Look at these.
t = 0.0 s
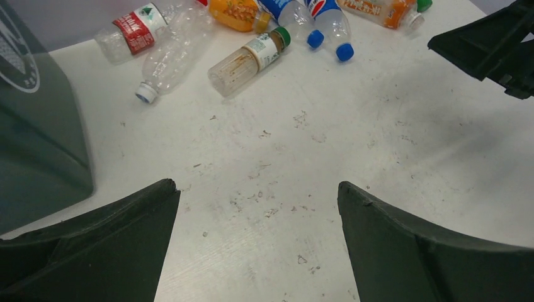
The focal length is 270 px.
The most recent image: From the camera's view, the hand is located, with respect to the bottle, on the right.
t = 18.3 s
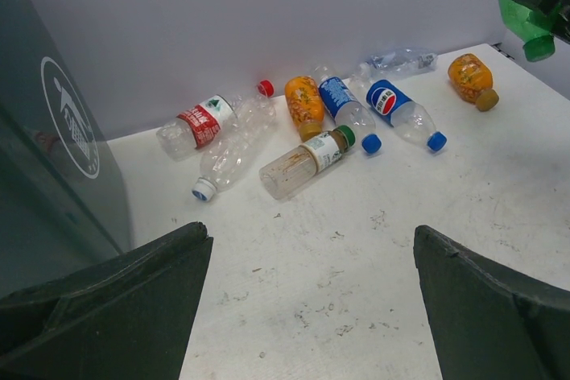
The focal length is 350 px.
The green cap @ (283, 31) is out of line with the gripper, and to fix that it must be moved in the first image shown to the left.
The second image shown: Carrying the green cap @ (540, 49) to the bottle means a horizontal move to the left in the frame.
